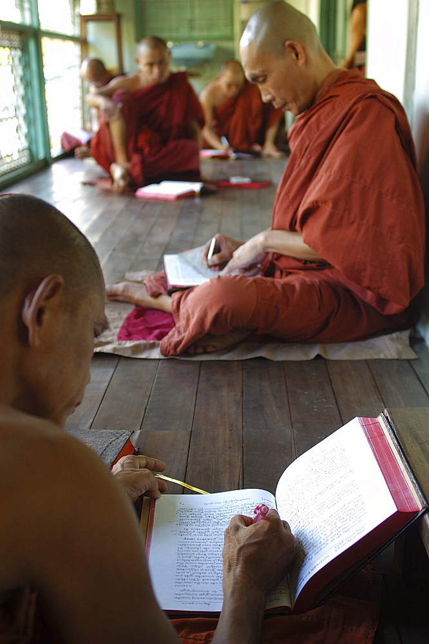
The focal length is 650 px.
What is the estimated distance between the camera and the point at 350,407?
6.15 feet

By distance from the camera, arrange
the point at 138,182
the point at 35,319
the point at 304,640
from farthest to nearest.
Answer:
1. the point at 138,182
2. the point at 304,640
3. the point at 35,319

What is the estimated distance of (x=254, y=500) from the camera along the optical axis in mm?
1290

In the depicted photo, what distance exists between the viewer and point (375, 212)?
206cm

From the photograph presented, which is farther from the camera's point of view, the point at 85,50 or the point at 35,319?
the point at 85,50

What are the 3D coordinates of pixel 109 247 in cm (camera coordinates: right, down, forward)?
(-58, -41, 357)

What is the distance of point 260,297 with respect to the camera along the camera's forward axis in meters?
2.19

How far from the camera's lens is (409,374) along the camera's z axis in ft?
6.76

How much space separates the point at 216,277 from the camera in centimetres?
223

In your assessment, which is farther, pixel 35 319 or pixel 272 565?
pixel 272 565

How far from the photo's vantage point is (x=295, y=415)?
72.5 inches

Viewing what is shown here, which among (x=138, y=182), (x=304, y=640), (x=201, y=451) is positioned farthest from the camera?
(x=138, y=182)

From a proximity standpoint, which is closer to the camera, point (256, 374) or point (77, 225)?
point (256, 374)

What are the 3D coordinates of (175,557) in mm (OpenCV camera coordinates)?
(-70, 423, 1172)

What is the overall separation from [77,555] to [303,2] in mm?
8855

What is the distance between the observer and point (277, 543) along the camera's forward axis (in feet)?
3.57

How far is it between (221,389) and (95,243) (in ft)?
6.23

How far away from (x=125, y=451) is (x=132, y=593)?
87cm

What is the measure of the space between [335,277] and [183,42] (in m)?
8.98

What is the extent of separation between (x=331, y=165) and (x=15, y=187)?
3.71 meters

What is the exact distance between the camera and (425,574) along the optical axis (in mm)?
1151

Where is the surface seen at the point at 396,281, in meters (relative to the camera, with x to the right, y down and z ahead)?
(0.58, -0.13, 2.07)

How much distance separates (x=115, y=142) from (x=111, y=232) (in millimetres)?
1614
